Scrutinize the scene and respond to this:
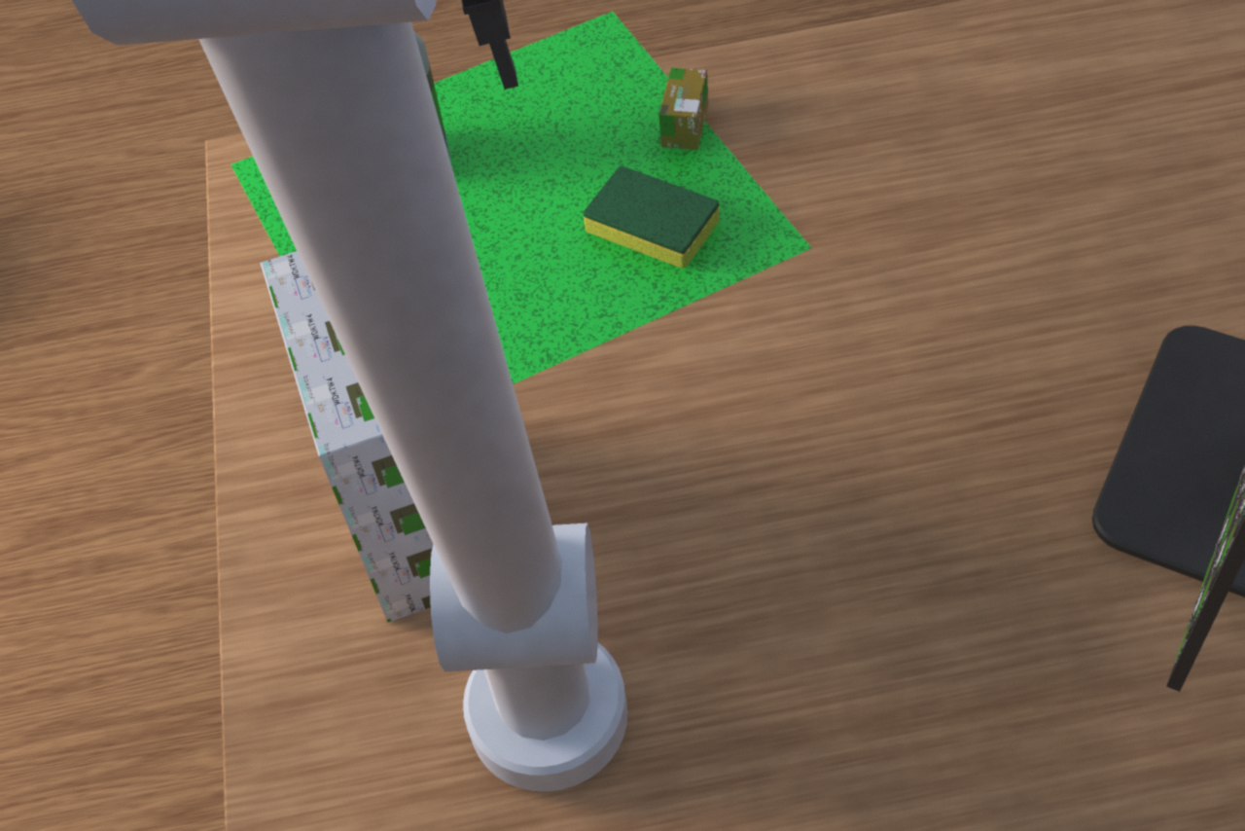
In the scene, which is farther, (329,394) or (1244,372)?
(1244,372)

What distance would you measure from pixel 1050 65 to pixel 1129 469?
45.2cm

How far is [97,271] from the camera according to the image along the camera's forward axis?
2.45 meters

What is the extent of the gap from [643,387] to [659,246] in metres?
0.14

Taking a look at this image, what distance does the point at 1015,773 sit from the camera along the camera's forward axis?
1.00 m

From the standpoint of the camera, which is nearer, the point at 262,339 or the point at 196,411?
the point at 262,339

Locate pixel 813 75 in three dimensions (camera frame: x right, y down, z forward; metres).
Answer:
(0.176, -0.314, 1.408)

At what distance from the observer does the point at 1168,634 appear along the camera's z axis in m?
1.05

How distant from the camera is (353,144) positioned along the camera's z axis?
1.572ft

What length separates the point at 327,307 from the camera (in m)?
0.58

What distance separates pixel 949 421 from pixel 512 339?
1.170ft

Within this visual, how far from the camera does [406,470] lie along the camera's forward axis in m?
0.70

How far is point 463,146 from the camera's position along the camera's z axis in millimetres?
1388

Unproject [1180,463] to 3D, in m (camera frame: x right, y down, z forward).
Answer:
(0.408, 0.035, 1.117)

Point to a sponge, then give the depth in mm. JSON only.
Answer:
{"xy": [652, 216], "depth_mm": 1284}

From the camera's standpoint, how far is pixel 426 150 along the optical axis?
0.51 m

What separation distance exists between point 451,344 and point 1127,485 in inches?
26.53
